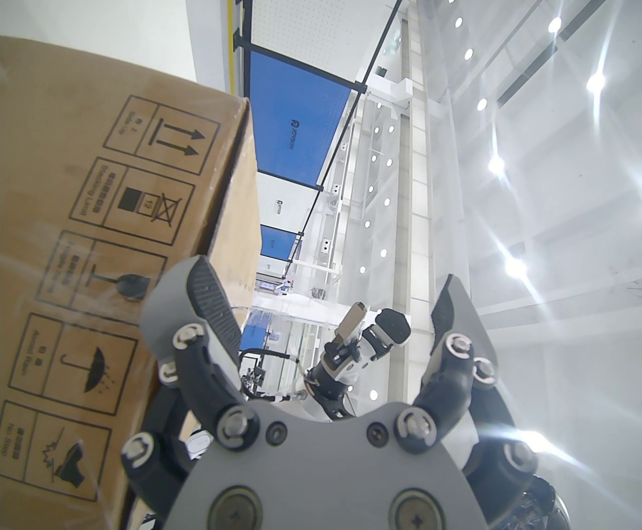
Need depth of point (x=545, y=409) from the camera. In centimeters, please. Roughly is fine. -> It's 312 centimeters away.
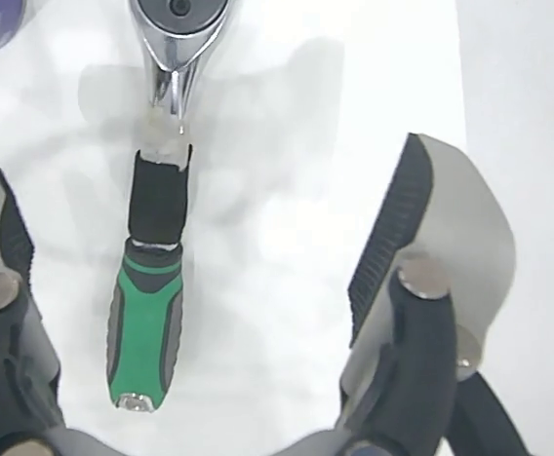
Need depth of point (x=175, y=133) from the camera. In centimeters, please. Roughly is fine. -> It's 15 centimeters away.
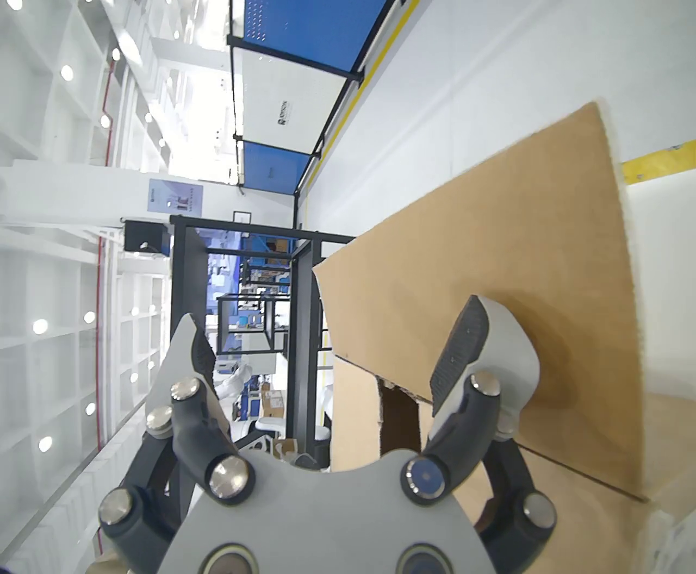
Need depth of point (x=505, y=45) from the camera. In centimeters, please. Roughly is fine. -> It's 98 centimeters away.
